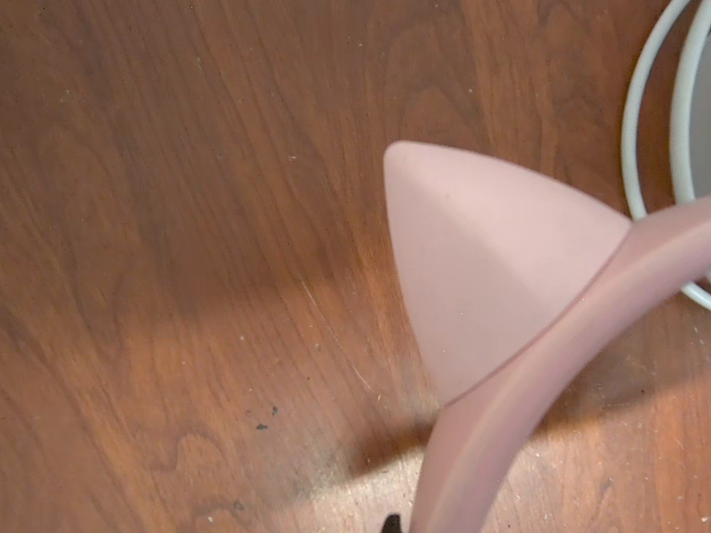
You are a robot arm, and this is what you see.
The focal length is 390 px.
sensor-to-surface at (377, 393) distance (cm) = 17
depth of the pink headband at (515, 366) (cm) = 6
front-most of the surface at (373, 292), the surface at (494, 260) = surface at (494, 260)
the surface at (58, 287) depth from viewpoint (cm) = 17
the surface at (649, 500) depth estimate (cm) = 19
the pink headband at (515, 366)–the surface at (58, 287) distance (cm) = 17
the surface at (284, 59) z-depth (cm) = 16
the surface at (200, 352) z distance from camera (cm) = 17
